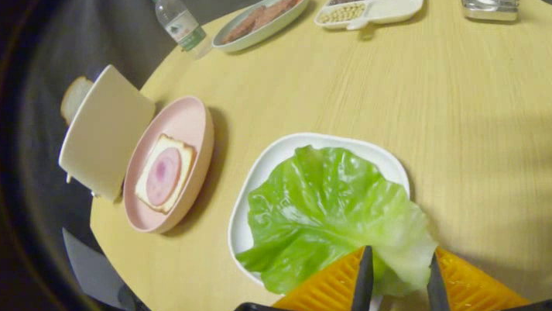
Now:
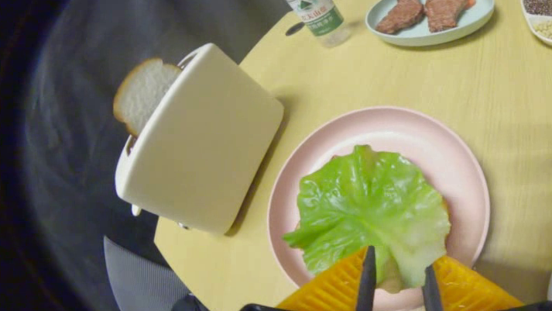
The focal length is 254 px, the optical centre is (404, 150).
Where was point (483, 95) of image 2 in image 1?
[252, 81]
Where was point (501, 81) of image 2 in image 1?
[271, 68]
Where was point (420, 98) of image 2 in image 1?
[219, 90]
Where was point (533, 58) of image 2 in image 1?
[309, 44]
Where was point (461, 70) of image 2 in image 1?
[251, 65]
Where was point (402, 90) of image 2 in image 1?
[214, 86]
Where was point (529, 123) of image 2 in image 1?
[270, 97]
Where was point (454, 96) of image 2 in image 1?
[236, 85]
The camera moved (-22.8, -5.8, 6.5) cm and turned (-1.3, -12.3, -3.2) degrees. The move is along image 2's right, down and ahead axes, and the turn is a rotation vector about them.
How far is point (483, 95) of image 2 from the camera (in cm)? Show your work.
Match in image 1: (252, 81)
Lens distortion: too large to triangulate
Estimated depth ~ 27.1 cm
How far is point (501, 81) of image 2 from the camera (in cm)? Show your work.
Match in image 1: (271, 68)
Lens distortion: too large to triangulate
Estimated depth ~ 27.6 cm
